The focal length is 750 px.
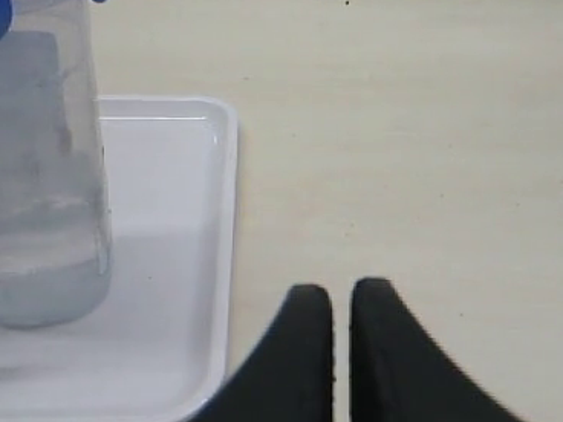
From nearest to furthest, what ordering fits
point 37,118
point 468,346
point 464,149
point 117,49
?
point 37,118 < point 468,346 < point 464,149 < point 117,49

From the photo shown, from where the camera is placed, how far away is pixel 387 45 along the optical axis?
640 mm

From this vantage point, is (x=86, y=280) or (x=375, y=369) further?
(x=86, y=280)

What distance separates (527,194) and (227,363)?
0.230m

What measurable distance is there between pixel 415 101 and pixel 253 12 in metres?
0.201

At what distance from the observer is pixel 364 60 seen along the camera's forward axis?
0.615 m

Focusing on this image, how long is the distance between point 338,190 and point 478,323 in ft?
0.420

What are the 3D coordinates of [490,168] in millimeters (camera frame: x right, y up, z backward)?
(138, 28, -493)

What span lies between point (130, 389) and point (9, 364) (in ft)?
0.189

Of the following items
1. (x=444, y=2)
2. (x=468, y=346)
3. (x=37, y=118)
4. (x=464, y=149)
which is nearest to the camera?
(x=37, y=118)

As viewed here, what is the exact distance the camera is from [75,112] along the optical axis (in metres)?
0.315

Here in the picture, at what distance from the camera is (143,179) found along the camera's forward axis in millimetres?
472

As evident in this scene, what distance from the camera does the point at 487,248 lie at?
0.429 m

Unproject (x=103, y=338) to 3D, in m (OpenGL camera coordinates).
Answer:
(-0.085, -0.061, -0.369)

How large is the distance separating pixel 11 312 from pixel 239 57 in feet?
1.013

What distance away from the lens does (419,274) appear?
0.410 metres

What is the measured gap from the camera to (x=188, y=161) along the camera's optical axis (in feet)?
1.601

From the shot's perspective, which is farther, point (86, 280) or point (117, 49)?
point (117, 49)

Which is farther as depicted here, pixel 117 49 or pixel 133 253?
pixel 117 49

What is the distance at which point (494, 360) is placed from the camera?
0.364m

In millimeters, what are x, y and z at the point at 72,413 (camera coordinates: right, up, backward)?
(-89, -86, -336)

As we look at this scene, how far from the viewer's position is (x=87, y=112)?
12.73 inches

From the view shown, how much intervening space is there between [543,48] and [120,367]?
1.535 feet
